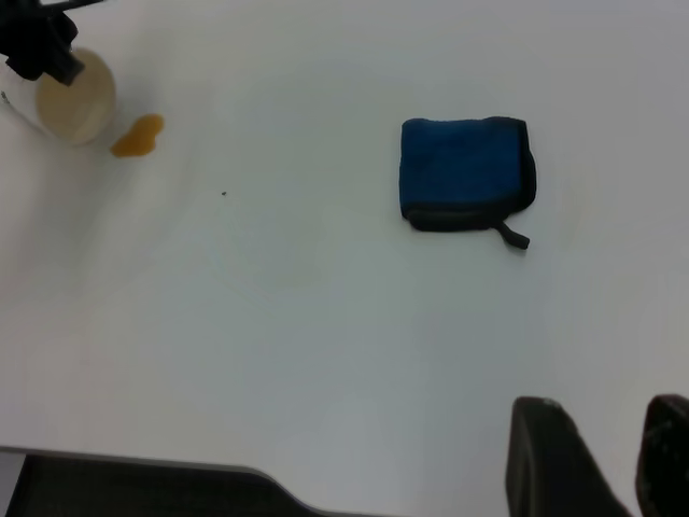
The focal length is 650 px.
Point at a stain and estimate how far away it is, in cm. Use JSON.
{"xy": [138, 137], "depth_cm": 63.7}
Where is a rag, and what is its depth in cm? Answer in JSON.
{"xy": [465, 172], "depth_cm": 57.5}
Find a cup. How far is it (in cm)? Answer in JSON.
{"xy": [69, 97], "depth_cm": 59.6}
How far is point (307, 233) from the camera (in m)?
0.57
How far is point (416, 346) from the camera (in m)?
0.51
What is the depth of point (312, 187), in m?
0.59
